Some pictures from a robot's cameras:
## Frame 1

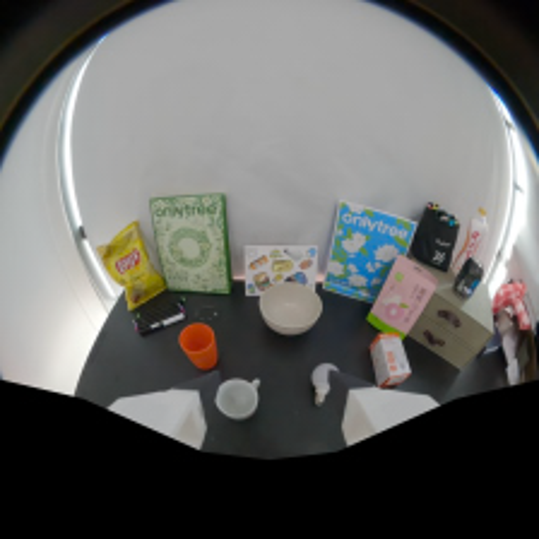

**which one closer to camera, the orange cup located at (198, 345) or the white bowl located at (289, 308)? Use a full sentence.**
Of the orange cup located at (198, 345) and the white bowl located at (289, 308), the lower depth value goes to the orange cup.

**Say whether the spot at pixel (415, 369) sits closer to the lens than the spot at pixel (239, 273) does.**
yes

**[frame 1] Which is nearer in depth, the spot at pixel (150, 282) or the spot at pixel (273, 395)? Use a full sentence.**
For the spot at pixel (150, 282) versus the spot at pixel (273, 395), closer to the camera is the spot at pixel (273, 395).

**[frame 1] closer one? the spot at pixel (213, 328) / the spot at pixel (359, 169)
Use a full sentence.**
Looking at the spot at pixel (213, 328) and the spot at pixel (359, 169), what sits nearer the lens is the spot at pixel (359, 169).

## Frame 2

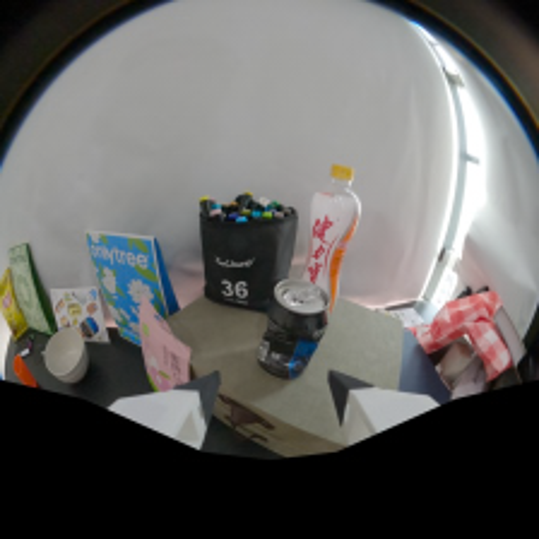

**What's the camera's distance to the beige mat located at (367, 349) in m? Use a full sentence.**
In camera coordinates, the beige mat located at (367, 349) has a depth of 0.276 m.

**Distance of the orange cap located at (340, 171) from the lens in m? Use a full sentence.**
From the viewpoint of this photo, the orange cap located at (340, 171) is 0.228 m away.

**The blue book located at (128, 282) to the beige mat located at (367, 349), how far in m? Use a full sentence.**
The vector from the blue book located at (128, 282) to the beige mat located at (367, 349) has a length of 0.408 m.

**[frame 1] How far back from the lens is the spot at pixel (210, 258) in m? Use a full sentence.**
The estimated depth of the spot at pixel (210, 258) from the camera is 0.552 m.

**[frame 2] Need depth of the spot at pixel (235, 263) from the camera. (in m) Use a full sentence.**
The estimated depth of the spot at pixel (235, 263) from the camera is 0.291 m.

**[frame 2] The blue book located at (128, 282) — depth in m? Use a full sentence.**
The distance from the camera to the blue book located at (128, 282) is 0.311 m.

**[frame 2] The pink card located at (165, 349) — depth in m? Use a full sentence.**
The pink card located at (165, 349) is at a depth of 0.259 m.

